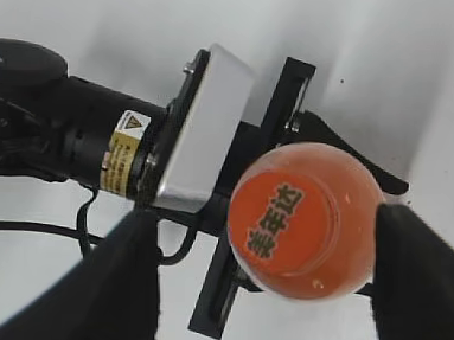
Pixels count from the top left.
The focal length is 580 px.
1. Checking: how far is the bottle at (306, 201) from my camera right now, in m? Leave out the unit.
0.165
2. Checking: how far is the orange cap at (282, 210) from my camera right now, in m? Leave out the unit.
0.165
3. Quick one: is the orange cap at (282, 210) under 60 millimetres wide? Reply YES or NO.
YES
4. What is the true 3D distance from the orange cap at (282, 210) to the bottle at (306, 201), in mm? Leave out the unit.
7
